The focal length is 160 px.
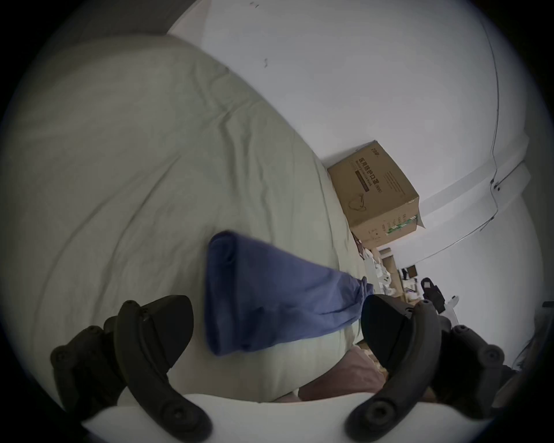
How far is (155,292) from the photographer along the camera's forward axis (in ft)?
0.348

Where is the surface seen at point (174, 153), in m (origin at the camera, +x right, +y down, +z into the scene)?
(-0.138, -0.093, 0.180)

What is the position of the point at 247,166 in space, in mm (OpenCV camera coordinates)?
(-58, -109, 307)

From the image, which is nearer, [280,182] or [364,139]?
[280,182]

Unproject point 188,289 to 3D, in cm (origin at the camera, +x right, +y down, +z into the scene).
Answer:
(-8.3, 6.4, 13.2)

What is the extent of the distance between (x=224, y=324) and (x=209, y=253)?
0.252ft

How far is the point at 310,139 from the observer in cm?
106.8

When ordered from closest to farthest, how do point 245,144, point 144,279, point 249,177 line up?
point 144,279, point 249,177, point 245,144

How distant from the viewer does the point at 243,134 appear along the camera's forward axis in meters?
0.357

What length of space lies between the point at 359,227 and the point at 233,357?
3.278 ft

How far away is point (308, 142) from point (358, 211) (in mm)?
601

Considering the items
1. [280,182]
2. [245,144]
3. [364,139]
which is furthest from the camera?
[364,139]

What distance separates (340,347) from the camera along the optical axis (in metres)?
0.315

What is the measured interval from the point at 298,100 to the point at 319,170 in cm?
46.8

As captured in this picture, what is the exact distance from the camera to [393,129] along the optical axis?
954mm

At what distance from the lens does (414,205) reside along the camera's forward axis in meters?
0.785

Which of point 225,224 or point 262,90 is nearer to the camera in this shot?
point 225,224

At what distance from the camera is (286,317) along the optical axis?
20.8cm

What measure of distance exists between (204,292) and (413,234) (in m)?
3.384

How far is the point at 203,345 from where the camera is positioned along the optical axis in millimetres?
115

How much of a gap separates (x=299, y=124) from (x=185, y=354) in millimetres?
1186

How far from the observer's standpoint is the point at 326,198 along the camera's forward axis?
73.1cm

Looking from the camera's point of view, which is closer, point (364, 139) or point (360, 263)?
point (360, 263)
